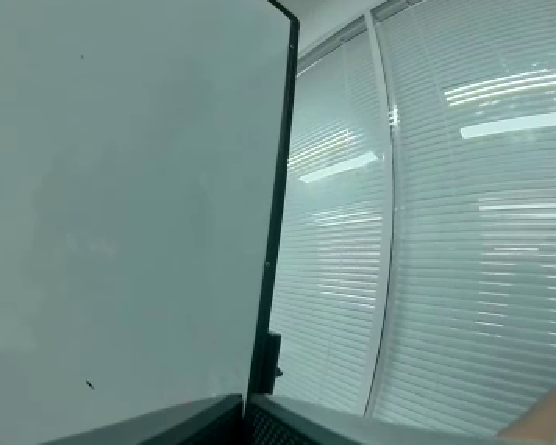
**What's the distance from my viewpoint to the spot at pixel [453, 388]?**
41 centimeters.

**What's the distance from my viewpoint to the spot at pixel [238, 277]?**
27 centimeters.

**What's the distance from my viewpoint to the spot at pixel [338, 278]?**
74 centimeters.

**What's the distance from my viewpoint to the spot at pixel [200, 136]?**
25 centimeters.

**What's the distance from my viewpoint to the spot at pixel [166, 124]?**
23 centimeters.

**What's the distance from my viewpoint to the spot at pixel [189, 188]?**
24 centimeters.

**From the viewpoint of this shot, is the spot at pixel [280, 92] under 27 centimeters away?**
No.

